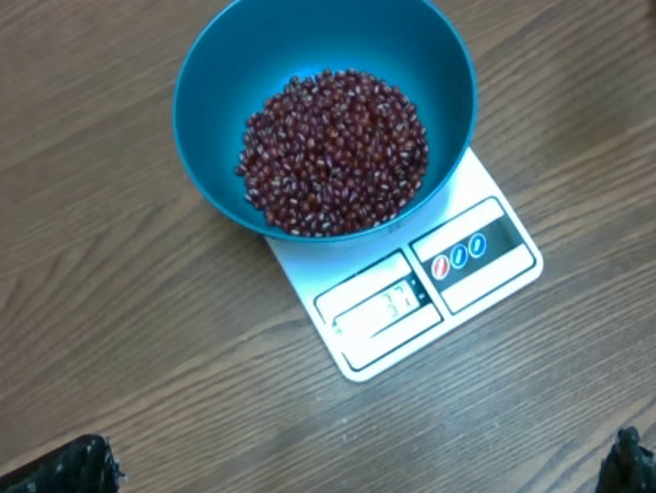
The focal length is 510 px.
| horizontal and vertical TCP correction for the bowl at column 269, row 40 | 60 mm to the left and 70 mm up |
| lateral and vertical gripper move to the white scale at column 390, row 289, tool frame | 18 mm to the right and 77 mm down |
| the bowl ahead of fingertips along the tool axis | 289 mm |
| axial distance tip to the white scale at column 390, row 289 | 229 mm |
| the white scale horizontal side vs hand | right |
